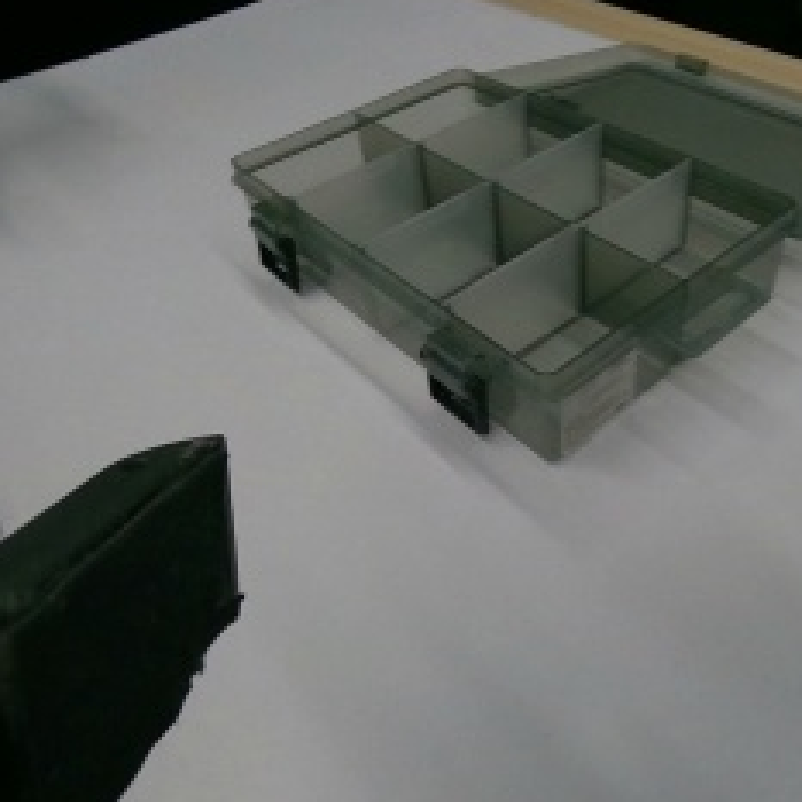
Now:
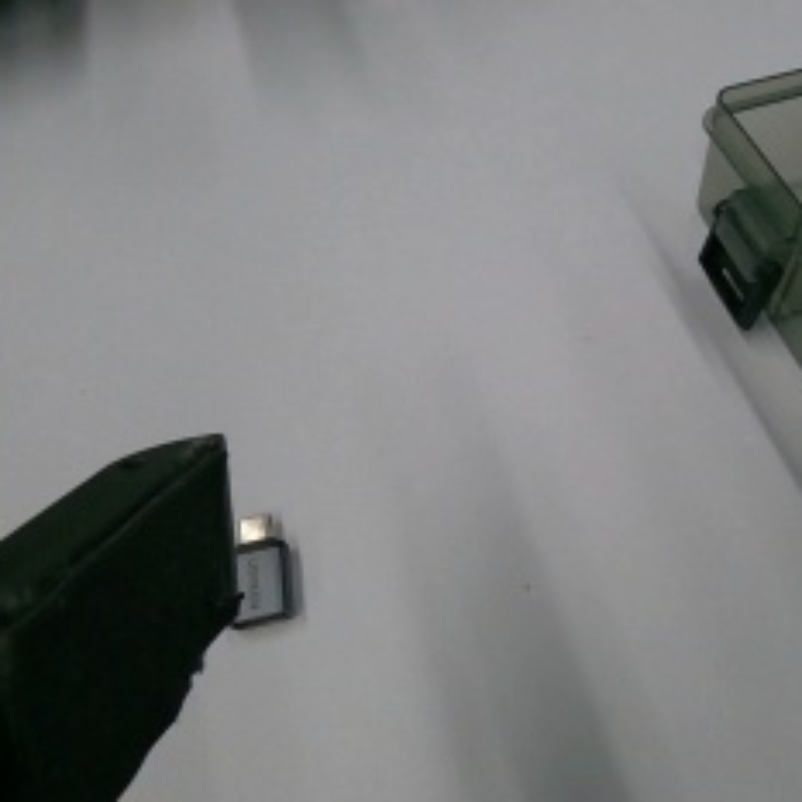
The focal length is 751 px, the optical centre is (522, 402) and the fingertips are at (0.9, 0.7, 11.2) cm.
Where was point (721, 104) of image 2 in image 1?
[238, 168]
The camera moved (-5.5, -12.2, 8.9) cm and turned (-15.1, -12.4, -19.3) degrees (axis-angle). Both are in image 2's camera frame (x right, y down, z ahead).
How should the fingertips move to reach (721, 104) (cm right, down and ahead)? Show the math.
Same point in image 1: (238, 168)
Lens distortion: small
With the camera's turn undone = (238, 168) rotated by (15.1, 12.4, 19.3) degrees = (518, -119)
Shift in y = -119 − 104 = -223 px
Pixels from centre = -119 − 402 = -521 px
Depth = (focal length × move down − pixels from centre × move ahead) ÷ shift = (751 × (-12.2) − (-521) × 8.9) ÷ (-223) = (-9162.2 − (-4636.9)) ÷ (-223) = -4525.3 ÷ (-223) = 20.3 cm
Right of the camera = (x − centre x) × depth ÷ focal length = (721 − 522) × 20.3 ÷ 751 = 5.4 cm
Down from the camera = (y − centre y) × depth ÷ focal length = (104 − 402) × 20.3 ÷ 751 = -8.1 cm
From the fingertips = (right, down, depth) − fingertips = (5.4, -8.1, 20.3) − (0.9, 0.7, 11.2) = (4.5, -8.8, 9.1) cm
Between the fingers? no
